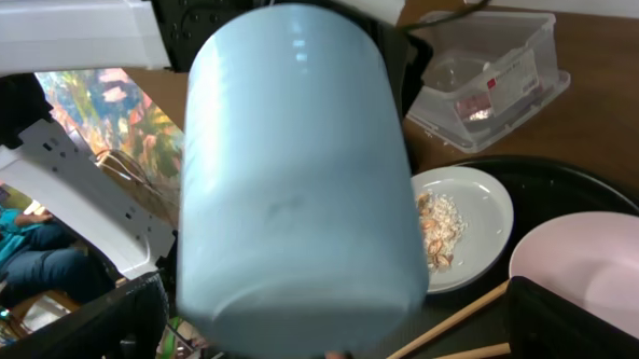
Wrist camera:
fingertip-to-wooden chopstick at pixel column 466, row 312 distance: 12.2 inches
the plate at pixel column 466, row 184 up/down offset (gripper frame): 5.8 inches down
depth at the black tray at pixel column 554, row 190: 15.6 inches
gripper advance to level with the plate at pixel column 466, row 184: 13.6 inches
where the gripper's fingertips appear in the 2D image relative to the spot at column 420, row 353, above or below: above
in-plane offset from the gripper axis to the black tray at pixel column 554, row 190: 10.0 inches to the right, 4.7 inches down
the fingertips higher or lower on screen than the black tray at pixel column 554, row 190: lower
